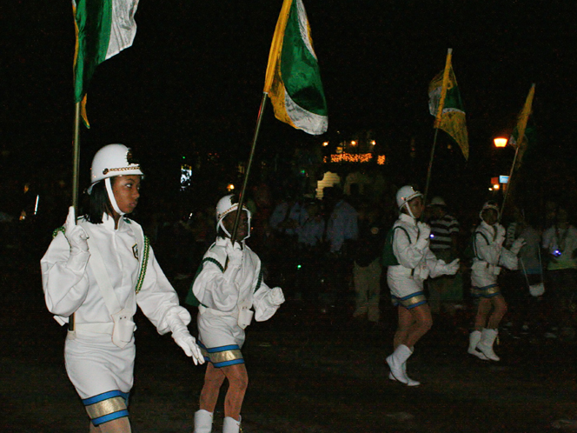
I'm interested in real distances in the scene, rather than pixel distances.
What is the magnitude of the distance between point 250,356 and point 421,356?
2133 mm

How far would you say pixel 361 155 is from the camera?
84.7 ft

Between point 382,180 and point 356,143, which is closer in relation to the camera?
point 382,180

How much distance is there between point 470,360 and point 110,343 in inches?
241

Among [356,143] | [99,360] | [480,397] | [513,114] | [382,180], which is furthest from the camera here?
[356,143]

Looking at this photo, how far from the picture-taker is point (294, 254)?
14.0 metres

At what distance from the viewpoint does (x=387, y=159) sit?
2477cm

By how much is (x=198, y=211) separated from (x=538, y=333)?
7.70 metres

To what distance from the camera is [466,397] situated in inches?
279

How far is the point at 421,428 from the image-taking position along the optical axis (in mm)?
6051

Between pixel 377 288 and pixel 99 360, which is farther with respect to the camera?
pixel 377 288

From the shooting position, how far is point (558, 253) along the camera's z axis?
1188 cm

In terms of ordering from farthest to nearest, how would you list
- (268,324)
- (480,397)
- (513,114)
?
1. (513,114)
2. (268,324)
3. (480,397)

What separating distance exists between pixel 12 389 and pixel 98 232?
400cm

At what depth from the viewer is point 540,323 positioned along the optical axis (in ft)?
39.3

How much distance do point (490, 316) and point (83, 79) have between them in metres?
6.51

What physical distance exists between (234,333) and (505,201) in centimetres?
587

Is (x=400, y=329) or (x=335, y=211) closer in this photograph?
(x=400, y=329)

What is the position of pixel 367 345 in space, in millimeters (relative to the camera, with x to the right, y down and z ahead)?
(1064, 1746, 9879)

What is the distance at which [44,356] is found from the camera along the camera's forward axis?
28.6 ft

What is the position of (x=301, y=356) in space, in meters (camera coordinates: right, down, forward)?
(0.16, 1.74, 9.06)

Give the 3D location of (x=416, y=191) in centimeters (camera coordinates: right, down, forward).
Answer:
(139, -27, 791)

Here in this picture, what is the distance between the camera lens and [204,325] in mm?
5286
